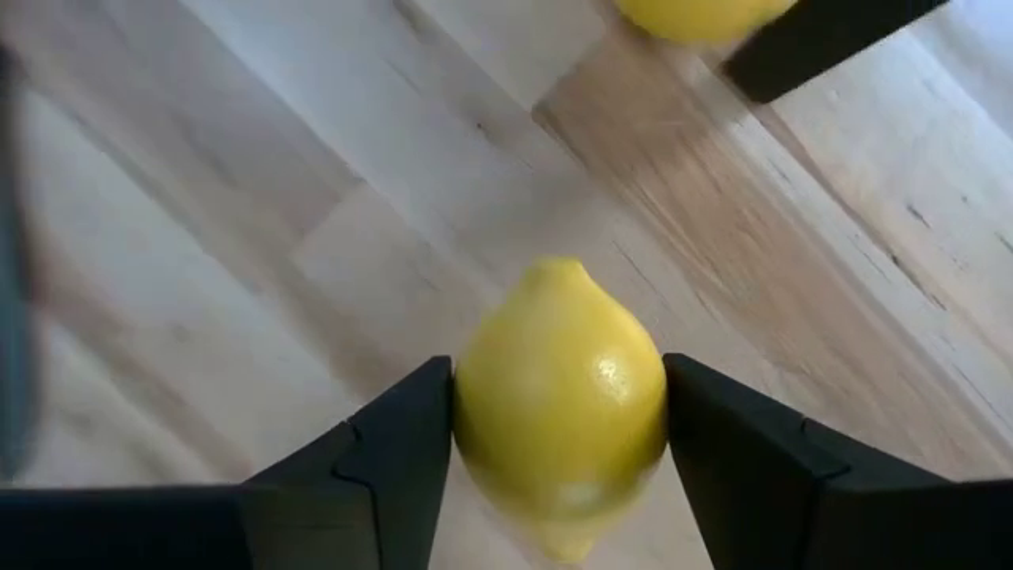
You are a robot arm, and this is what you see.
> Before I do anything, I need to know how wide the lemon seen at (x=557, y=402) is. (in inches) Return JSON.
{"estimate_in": 1.8}
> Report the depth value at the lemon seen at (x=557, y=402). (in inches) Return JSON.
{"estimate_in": 3.6}
